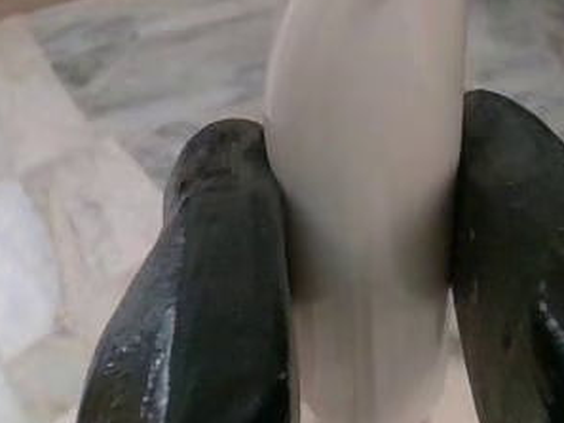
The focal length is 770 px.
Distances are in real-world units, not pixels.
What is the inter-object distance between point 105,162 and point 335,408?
1.17 metres

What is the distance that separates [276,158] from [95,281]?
1.01m

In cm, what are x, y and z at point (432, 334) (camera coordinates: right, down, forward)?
(1.9, 1.5, 9.7)

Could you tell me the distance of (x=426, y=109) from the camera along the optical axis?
0.251 ft

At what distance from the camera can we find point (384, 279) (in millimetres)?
86

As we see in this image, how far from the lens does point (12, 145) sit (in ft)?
4.25

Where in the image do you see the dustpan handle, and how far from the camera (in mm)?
(380, 88), 74 mm

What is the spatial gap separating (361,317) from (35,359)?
3.124 ft

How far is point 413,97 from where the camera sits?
0.07m

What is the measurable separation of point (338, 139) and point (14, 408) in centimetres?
93.9

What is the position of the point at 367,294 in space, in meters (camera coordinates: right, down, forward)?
(0.010, 0.009, 0.089)

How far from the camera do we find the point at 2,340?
1000mm

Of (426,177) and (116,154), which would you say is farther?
(116,154)

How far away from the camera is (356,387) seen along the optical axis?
0.340ft

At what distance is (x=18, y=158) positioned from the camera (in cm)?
126.9

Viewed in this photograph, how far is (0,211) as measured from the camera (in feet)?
3.87

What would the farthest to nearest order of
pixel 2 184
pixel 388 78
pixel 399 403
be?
pixel 2 184, pixel 399 403, pixel 388 78

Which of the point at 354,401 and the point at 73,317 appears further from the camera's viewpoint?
the point at 73,317
